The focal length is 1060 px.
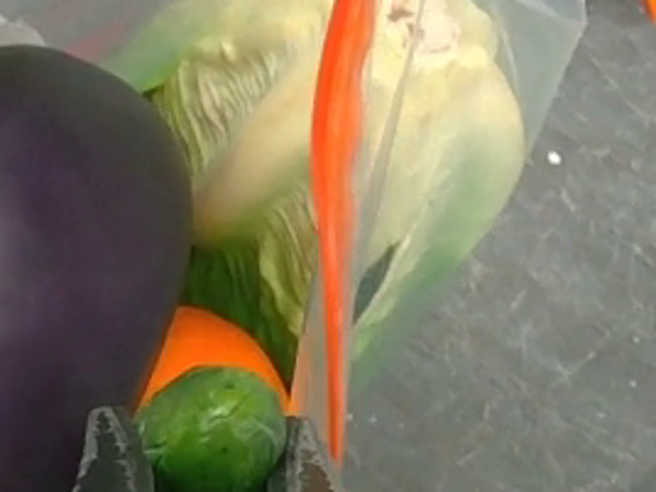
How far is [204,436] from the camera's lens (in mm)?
126

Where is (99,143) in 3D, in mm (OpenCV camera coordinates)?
(-39, -17, 179)

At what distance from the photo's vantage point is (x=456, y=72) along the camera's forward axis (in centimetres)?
19.1

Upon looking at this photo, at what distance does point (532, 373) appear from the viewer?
1.608 ft

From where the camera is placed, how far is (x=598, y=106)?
2.021ft

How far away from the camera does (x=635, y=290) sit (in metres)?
0.541

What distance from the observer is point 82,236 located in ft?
0.566

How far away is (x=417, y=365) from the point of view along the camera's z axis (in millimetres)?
473

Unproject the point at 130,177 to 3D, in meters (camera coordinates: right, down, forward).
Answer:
(-0.034, -0.012, 0.182)

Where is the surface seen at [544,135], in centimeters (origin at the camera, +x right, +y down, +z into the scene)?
(11.5, -5.8, 58.7)

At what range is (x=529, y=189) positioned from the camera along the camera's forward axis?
0.560 m

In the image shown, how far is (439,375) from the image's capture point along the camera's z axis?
0.474 m
